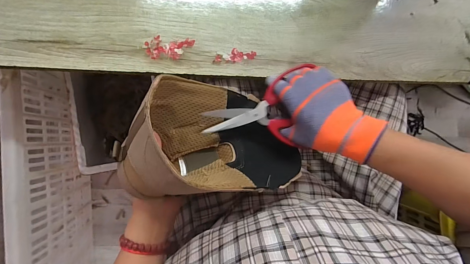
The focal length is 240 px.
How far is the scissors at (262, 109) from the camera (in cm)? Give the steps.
Edges: (201, 132), (315, 66)
True size across the view ≈ 18.8 cm
Size in pixels = √((315 - 201)² + (132 - 66)²) = 132 px
Depth = focal length × true size / size in pixels = 240 × 18.8 / 132 = 34.2 cm
